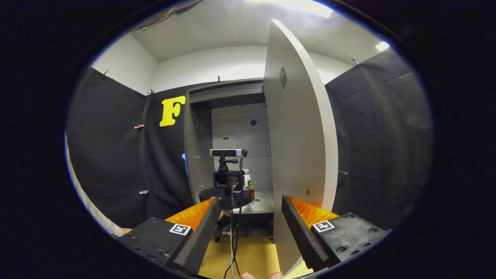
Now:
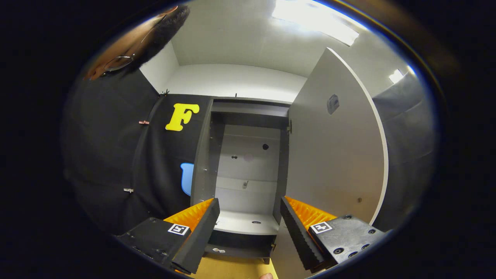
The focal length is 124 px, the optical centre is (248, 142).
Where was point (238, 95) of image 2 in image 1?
[221, 77]
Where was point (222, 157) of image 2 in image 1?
[214, 141]
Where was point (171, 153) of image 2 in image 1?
[170, 147]
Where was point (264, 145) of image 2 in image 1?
[252, 121]
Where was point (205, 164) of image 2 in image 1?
[197, 152]
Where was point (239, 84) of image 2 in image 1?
[220, 66]
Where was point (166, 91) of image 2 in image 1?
[152, 91]
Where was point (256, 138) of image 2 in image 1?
[243, 116]
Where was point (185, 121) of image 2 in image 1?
[176, 114]
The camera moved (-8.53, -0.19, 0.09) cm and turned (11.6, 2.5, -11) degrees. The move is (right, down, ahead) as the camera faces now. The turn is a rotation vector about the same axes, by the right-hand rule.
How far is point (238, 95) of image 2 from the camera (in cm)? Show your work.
Match in image 1: (221, 77)
Lens distortion: too large to triangulate
Depth ~ 115.1 cm
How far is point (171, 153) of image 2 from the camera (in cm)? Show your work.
Match in image 1: (170, 147)
Lens distortion: too large to triangulate
Depth ~ 83.2 cm
